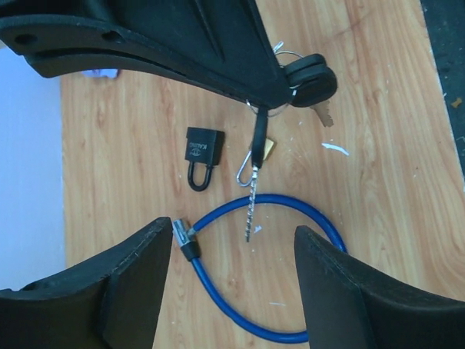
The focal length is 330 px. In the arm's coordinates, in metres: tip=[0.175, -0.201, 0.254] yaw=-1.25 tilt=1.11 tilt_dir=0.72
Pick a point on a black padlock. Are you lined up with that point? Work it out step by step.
Black padlock: pixel (204, 152)
Where the gripper would land if it went straight down: (379, 226)
Error right in the image ~ -0.215 m
Error up in the image ~ 0.095 m
Image right, in the arm's axes = (cos(yaw), sin(yaw)) = (cos(-1.25), sin(-1.25)) = (0.315, -0.949)
Image up, in the arm's axes = (-sin(yaw), cos(yaw)) = (0.949, 0.315)
Move = error right * image right + error up * image up = -0.215 * (0.315, -0.949) + 0.095 * (0.949, 0.315) = (0.022, 0.234) m
Goal = tip + move = (0.175, -0.201) + (0.022, 0.234) = (0.197, 0.033) m
Distance to move = sqrt(0.022**2 + 0.234**2) = 0.235 m
Lined up (within 0.02 m)? 0.235 >= 0.02, so no
